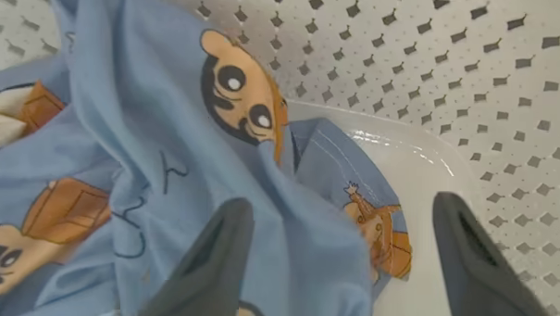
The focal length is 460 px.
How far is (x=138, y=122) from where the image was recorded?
5.43 inches

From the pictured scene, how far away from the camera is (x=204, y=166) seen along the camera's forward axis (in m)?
0.134

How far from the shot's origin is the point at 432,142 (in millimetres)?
196

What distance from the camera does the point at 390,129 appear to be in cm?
20.0

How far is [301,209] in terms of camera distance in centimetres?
13.2

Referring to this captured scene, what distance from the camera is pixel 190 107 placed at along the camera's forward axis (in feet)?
0.441

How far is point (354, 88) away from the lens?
0.183 metres

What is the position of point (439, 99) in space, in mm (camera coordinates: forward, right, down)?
(176, 64, -23)

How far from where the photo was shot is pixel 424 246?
8.47 inches

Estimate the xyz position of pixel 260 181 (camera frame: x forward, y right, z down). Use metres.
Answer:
(0.136, -0.005, 0.007)

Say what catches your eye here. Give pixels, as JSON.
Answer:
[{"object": "clothes", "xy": [118, 175]}]
